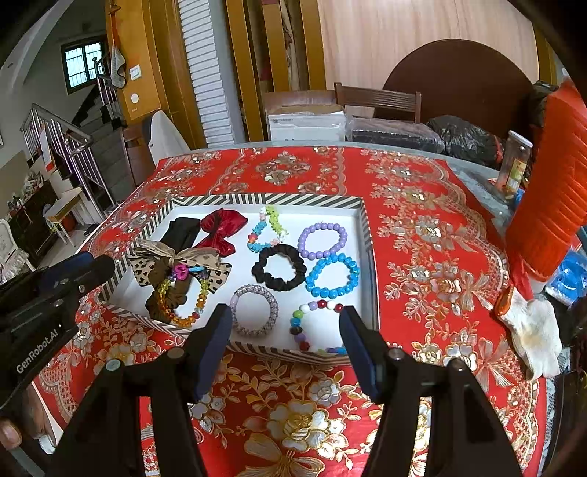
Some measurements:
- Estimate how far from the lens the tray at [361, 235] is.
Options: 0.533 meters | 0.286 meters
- 0.286 meters
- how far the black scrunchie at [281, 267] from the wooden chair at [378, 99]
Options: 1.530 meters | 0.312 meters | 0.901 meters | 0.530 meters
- 0.901 meters
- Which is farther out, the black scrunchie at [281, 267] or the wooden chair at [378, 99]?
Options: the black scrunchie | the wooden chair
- the wooden chair
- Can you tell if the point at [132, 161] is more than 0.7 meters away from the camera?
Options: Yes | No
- Yes
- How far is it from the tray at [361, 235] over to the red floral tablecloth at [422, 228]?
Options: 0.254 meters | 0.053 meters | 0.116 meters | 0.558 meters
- 0.116 meters
